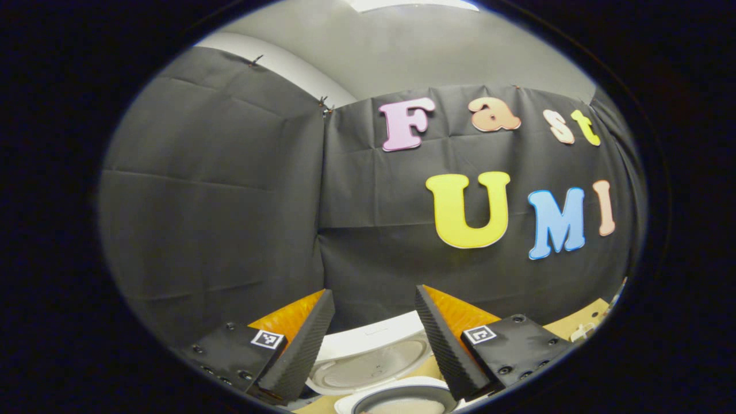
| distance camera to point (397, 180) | 31.5 in |
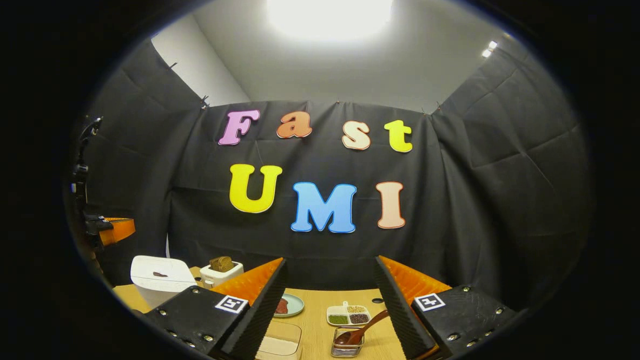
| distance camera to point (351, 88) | 79.2 in |
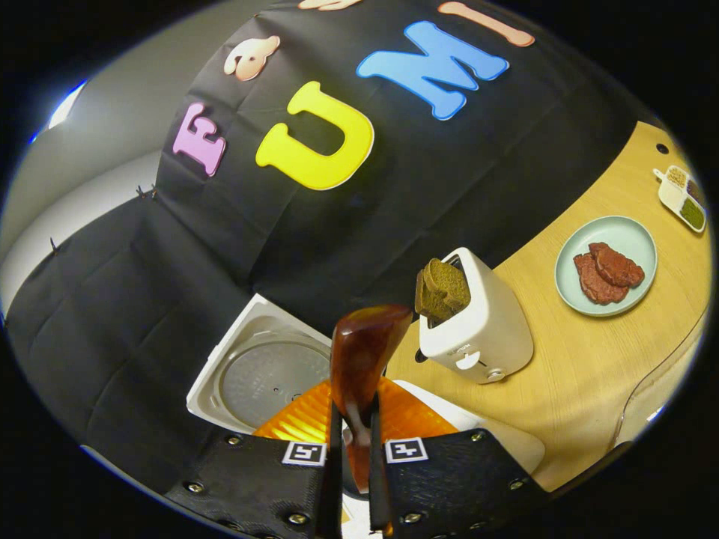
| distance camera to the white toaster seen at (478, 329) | 10.4 in |
